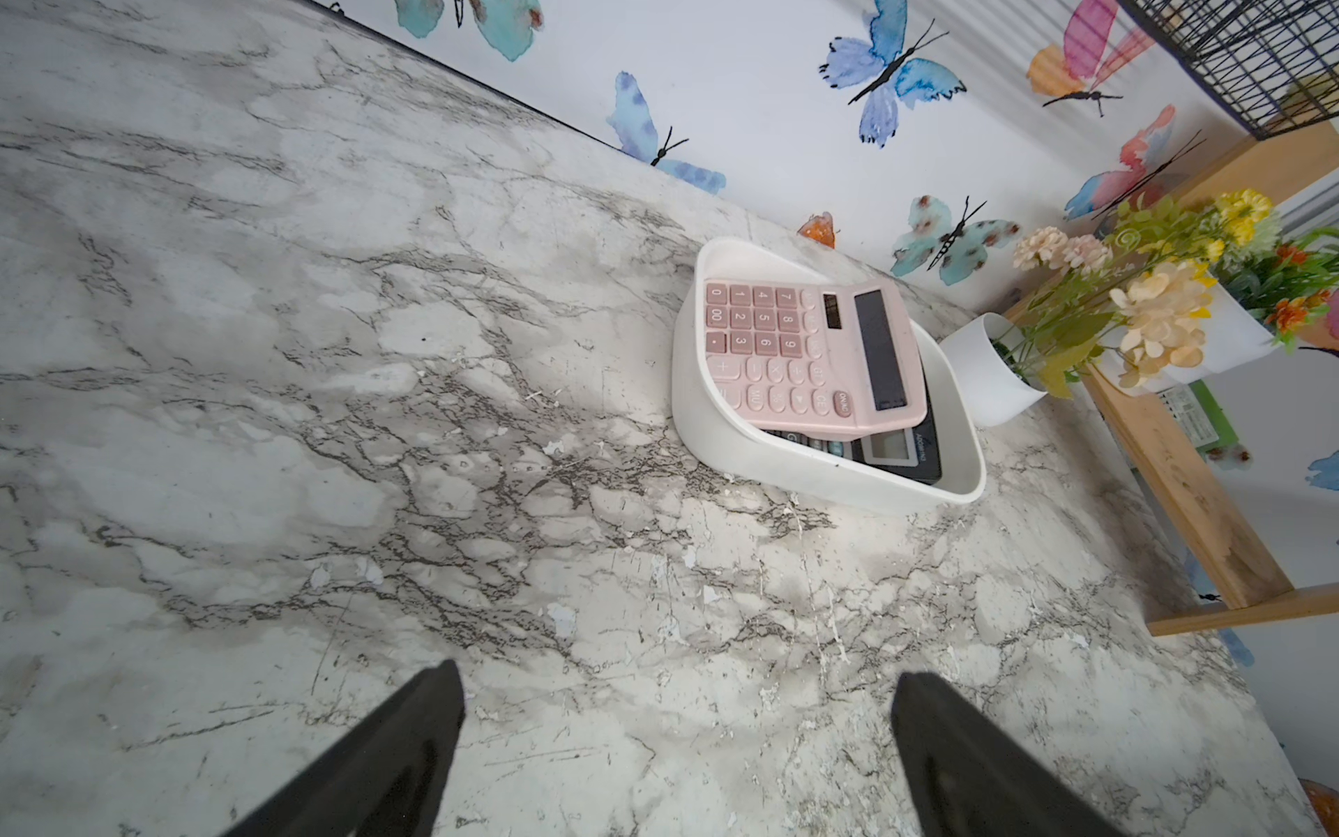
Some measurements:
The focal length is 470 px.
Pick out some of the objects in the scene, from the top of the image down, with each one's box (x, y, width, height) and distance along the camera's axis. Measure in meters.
- artificial flower bouquet: [996, 190, 343, 208]; 0.370 m
- white plastic tray: [672, 238, 313, 277]; 0.280 m
- pink calculator: [702, 279, 224, 162]; 0.292 m
- white flower pot: [940, 313, 106, 114]; 0.461 m
- black calculator: [765, 398, 177, 87]; 0.320 m

